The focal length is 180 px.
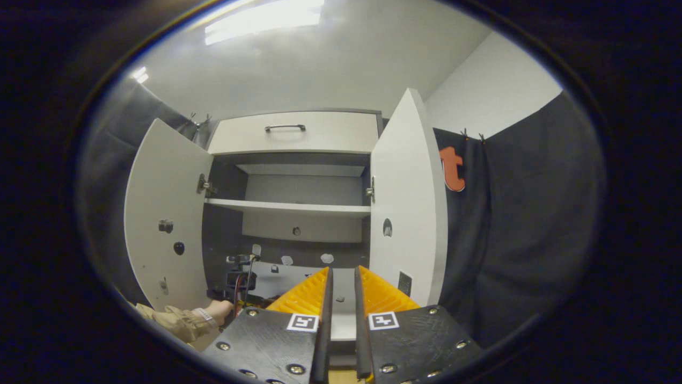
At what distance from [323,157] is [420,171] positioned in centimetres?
31.2

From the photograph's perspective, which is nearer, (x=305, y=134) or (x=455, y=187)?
(x=305, y=134)

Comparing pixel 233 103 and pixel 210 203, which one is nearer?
pixel 210 203

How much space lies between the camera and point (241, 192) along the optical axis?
61.4cm

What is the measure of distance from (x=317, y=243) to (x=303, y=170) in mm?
309

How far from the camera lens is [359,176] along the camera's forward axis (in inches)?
26.23

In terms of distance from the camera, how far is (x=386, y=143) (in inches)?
11.36

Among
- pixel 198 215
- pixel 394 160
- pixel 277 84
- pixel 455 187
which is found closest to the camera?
pixel 394 160

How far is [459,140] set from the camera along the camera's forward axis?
0.803m

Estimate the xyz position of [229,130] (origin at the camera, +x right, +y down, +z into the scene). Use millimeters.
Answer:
(-346, -217, 424)

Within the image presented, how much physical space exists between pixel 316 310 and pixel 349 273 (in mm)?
589

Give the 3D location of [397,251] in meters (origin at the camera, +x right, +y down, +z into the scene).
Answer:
(0.077, 0.092, 0.213)

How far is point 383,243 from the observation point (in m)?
0.280

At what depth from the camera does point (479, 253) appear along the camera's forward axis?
61.5cm

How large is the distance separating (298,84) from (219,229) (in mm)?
1740

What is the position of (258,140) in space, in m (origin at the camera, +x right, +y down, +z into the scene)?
(-0.225, -0.158, 0.415)

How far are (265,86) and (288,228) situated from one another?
5.666 feet

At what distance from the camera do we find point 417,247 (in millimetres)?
163

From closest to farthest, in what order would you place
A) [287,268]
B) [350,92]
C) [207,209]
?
[207,209] < [287,268] < [350,92]

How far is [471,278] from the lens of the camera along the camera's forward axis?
0.588 metres

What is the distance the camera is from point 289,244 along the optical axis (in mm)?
621

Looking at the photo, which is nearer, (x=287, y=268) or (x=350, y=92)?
(x=287, y=268)

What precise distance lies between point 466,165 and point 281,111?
907mm
